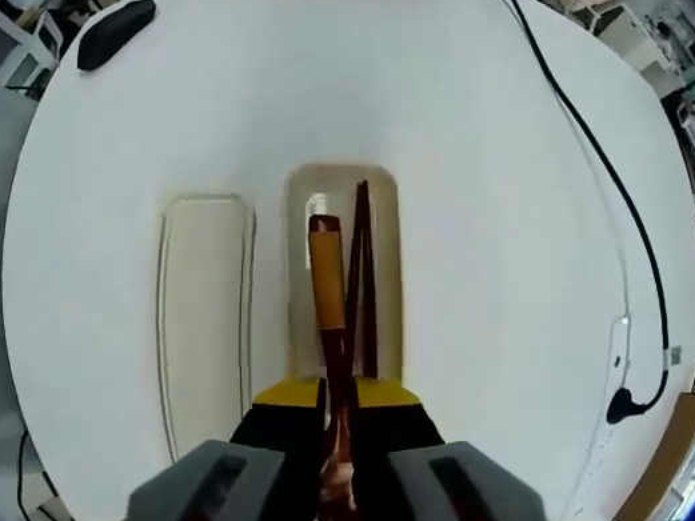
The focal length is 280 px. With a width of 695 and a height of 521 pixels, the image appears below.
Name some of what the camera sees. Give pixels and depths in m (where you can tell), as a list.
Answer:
- orange band [327, 289]
- power strip [618, 347]
- white table [156, 127]: 0.142 m
- open beige cutlery case [386, 228]: 0.147 m
- black cable [606, 161]

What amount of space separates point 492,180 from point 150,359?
9.39 inches

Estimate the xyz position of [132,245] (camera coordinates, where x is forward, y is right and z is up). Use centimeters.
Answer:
(13.3, -12.8, 0.8)

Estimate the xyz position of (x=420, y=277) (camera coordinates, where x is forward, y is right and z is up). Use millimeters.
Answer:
(148, 39, -9)

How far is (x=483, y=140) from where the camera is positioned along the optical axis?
0.537 feet

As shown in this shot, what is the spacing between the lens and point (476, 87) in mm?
170

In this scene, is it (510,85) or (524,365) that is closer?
(524,365)

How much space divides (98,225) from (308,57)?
7.33 inches

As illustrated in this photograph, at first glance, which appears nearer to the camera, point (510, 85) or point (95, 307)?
point (95, 307)

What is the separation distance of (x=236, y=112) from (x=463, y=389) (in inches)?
8.56

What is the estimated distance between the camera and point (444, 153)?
158mm

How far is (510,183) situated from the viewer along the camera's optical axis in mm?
162

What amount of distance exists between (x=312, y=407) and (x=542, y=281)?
16.4 cm

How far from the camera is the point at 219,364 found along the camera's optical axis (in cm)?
13.1

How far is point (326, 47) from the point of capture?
161 millimetres

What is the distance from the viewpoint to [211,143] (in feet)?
0.473

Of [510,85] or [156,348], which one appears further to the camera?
[510,85]

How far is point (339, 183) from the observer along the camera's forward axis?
5.76 inches
